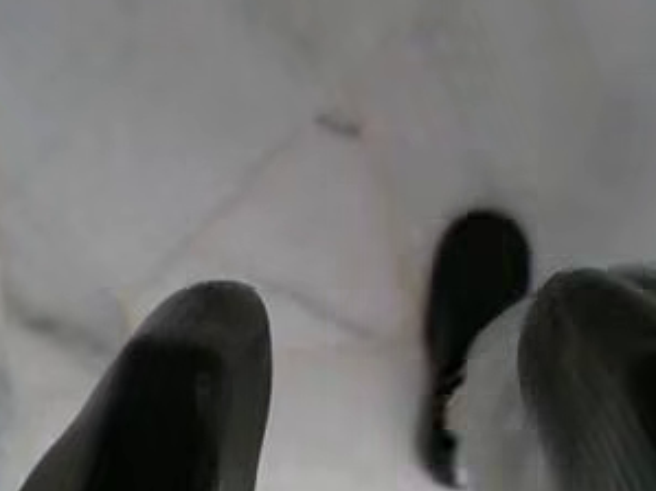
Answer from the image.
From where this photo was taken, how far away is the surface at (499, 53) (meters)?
Approx. 0.632 m.
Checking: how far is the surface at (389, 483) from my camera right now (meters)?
Approx. 0.654 m.
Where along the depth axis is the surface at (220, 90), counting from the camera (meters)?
Approx. 0.641 m.
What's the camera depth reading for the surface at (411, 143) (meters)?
Approx. 0.638 m.
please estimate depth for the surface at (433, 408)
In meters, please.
Approx. 0.650 m.
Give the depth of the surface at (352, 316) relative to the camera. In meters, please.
Approx. 0.647 m.
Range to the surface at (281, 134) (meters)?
Approx. 0.641 m.
